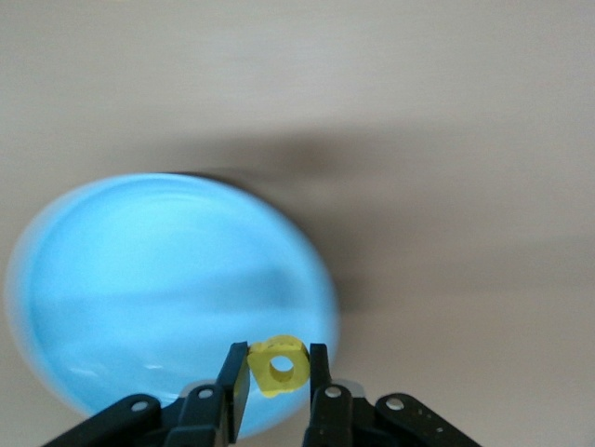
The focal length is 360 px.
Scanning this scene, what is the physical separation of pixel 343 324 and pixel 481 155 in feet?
0.47

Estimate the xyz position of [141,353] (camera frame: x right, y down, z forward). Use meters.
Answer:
(-0.112, 0.089, 0.253)

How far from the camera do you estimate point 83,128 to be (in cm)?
21.3

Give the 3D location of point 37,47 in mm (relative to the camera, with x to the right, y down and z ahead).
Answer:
(-146, -100, 199)

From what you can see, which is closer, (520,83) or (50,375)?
(520,83)

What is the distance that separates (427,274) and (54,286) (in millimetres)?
242

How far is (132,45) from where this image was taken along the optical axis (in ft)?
0.65

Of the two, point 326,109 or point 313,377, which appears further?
point 326,109

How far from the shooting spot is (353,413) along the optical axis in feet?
0.36

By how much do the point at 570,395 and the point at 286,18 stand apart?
0.34m

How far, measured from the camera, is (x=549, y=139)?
21.6cm

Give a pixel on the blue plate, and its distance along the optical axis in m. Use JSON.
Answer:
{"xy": [168, 298], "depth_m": 0.241}

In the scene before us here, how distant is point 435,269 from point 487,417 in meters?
0.14

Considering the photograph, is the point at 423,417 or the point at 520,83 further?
the point at 520,83

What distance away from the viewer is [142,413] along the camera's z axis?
10.4 cm

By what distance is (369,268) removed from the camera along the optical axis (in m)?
0.24

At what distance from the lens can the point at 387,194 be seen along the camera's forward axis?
8.91 inches

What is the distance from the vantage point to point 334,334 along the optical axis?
0.26 metres
